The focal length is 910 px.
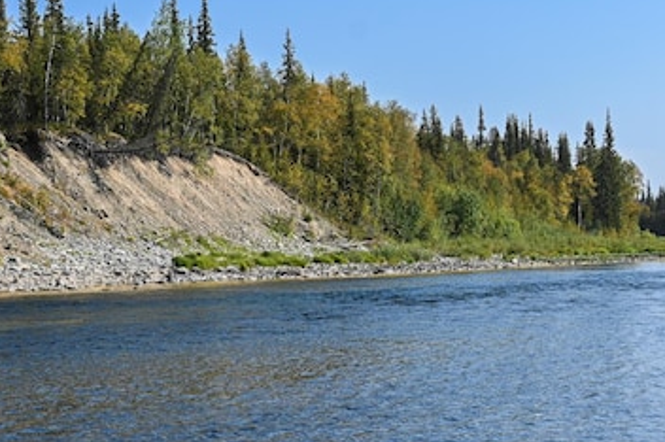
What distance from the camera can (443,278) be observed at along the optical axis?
7582 cm

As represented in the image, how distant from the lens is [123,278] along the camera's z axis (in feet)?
210

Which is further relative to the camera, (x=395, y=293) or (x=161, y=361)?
(x=395, y=293)

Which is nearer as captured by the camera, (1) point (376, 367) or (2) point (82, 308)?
(1) point (376, 367)

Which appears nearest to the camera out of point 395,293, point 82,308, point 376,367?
point 376,367

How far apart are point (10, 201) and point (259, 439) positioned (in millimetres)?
59290

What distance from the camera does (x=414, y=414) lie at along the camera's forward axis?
19.5 m

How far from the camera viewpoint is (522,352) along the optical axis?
2931 centimetres

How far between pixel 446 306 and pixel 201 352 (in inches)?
795

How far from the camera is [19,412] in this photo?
19.7 metres

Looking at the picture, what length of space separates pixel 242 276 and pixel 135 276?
398 inches

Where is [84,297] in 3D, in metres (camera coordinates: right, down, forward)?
(-14.20, 4.41, 52.61)

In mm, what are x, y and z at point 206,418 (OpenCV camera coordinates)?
(-2639, 4153, 19056)

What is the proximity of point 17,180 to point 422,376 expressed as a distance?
190 feet

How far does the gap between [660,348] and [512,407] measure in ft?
40.6

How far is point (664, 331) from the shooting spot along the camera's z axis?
35378mm

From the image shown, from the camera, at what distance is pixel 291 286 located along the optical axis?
64.5m

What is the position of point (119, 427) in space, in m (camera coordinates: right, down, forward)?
(-4.25, 4.14, 18.17)

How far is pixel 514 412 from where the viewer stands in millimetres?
19418

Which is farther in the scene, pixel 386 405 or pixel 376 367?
pixel 376 367

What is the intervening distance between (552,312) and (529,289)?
672 inches

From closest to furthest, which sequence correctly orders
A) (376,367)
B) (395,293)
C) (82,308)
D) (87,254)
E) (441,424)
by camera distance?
(441,424), (376,367), (82,308), (395,293), (87,254)

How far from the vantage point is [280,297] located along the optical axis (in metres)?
53.6
